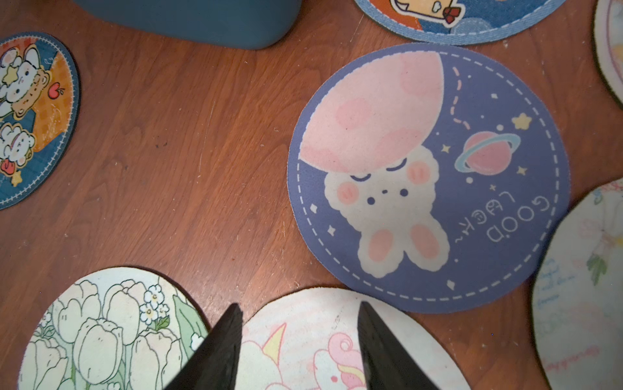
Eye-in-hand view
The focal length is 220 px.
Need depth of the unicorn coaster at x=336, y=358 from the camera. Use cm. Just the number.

14.4

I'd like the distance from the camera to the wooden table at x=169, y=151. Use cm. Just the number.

18.7

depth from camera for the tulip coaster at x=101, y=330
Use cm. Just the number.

17.4

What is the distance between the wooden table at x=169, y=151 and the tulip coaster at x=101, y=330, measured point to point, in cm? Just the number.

14.3

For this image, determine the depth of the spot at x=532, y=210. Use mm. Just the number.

136

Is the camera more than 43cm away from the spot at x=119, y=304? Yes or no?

No.

